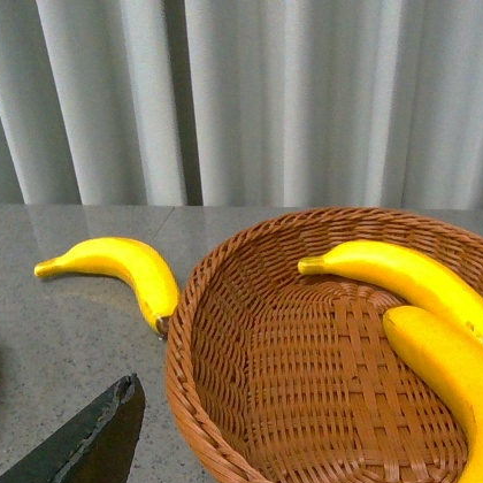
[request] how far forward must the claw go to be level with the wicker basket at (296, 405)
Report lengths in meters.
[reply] 0.141 meters.
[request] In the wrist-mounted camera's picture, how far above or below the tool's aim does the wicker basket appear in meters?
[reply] Down: 0.148 meters.
